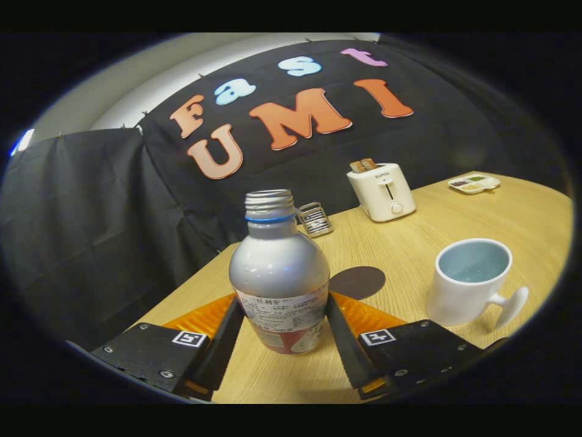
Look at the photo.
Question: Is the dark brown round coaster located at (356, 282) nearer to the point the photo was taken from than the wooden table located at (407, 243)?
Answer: yes

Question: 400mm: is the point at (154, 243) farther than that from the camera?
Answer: yes

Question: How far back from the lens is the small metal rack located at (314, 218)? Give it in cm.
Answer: 52.4cm

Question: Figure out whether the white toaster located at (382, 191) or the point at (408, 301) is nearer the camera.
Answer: the point at (408, 301)

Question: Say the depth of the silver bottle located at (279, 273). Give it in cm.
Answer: 9.8cm

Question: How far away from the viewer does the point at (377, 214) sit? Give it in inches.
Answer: 17.2in

